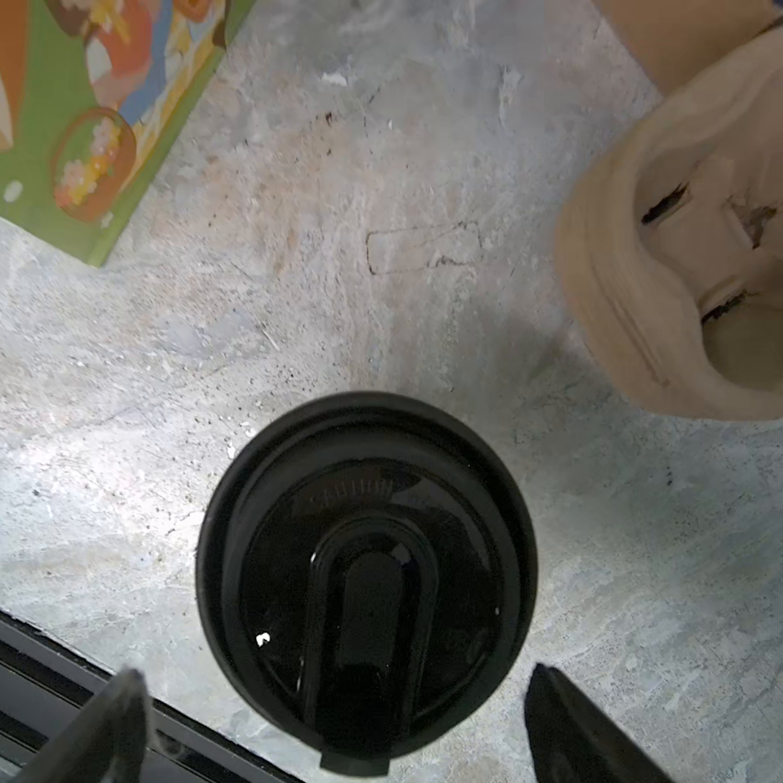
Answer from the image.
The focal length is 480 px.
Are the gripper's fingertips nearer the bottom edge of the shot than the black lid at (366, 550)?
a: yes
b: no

a

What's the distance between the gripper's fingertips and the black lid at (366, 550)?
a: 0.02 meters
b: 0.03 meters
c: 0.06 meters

b

